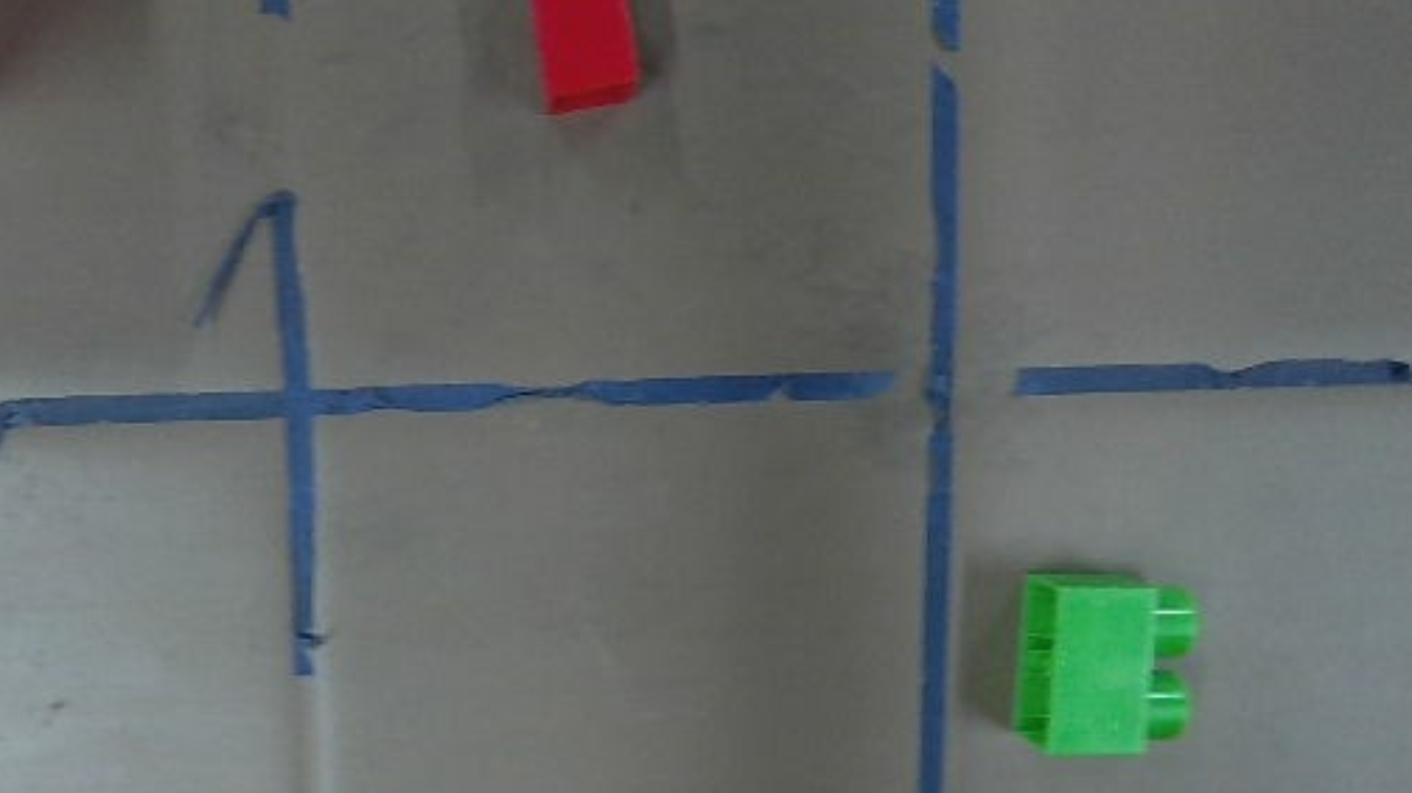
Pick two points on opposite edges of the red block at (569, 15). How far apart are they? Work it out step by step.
True span ≈ 3.1 cm
Endpoints: (537, 20), (628, 7)
Span in the image = √((628 - 537)² + (20 - 7)²) = 92 px
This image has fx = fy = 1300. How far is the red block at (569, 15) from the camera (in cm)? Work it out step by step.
Distance from the camera = focal length · true span / span in the image = 1300 · 3.1 / 92 = 43.8 cm
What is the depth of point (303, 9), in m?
0.455
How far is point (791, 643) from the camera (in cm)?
49.8
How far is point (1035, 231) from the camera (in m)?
0.479
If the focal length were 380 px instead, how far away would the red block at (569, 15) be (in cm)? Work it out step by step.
Distance from the camera = focal length · true span / span in the image = 380 · 3.1 / 92 = 12.8 cm
